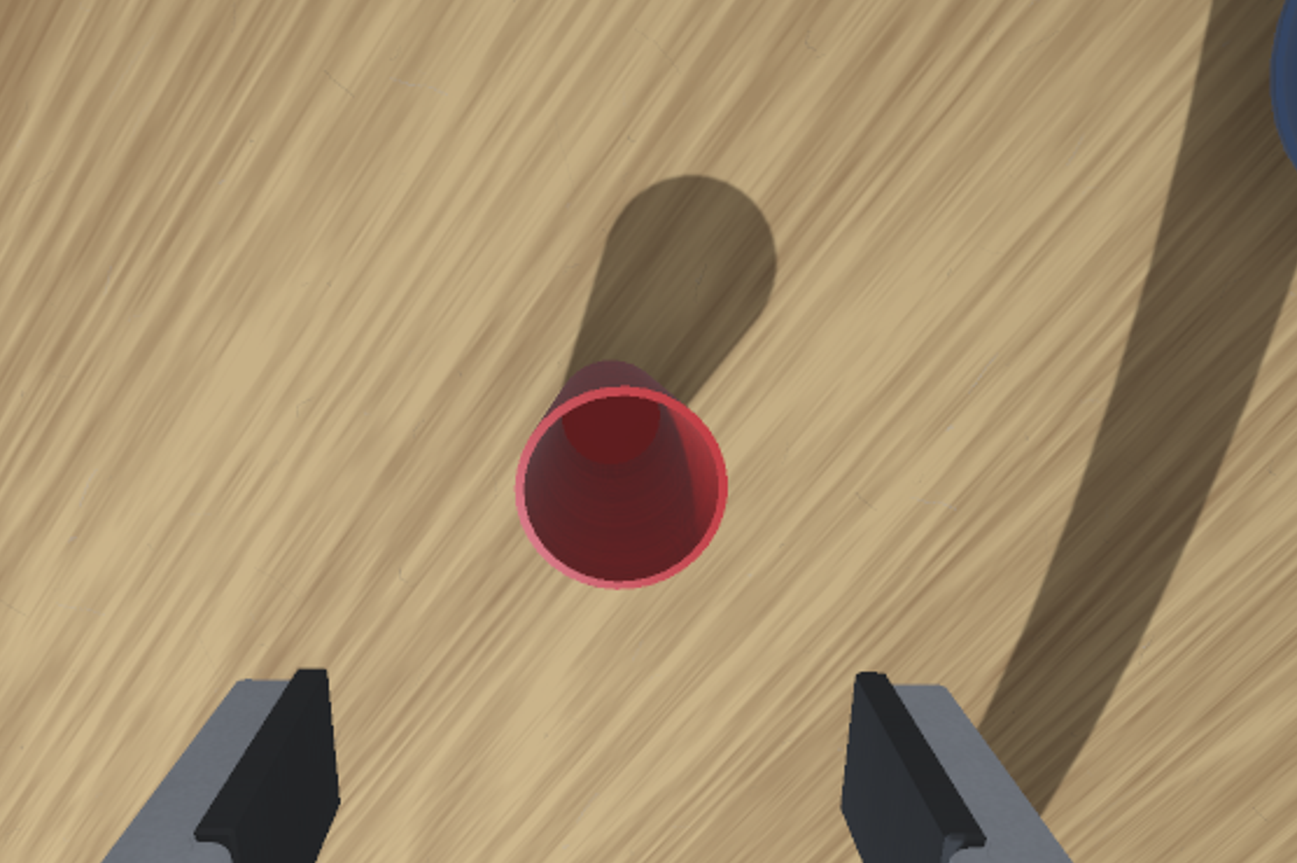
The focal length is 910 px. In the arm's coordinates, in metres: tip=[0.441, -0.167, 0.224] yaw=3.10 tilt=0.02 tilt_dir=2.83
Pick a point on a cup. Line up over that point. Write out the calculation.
Cup: at (619, 481)
Where the gripper would land: (584, 389)
Error right in the image: about 0.016 m
Error up in the image: about -0.036 m
Image right, in the arm's axes = (cos(yaw), sin(yaw)) = (cos(3.10), sin(3.10)) = (-0.999, 0.042)
Image up, in the arm's axes = (-sin(yaw), cos(yaw)) = (-0.042, -0.999)
Move = error right * image right + error up * image up = 0.016 * (-0.999, 0.042) + (-0.036) * (-0.042, -0.999) = (-0.014, 0.037) m
Target = tip + move = (0.441, -0.167) + (-0.014, 0.037) = (0.427, -0.130) m
Length of the move = sqrt((-0.014)^2 + 0.037^2) = 0.040 m
Already lined up (within 0.02 m)? 0.040 >= 0.02, so no
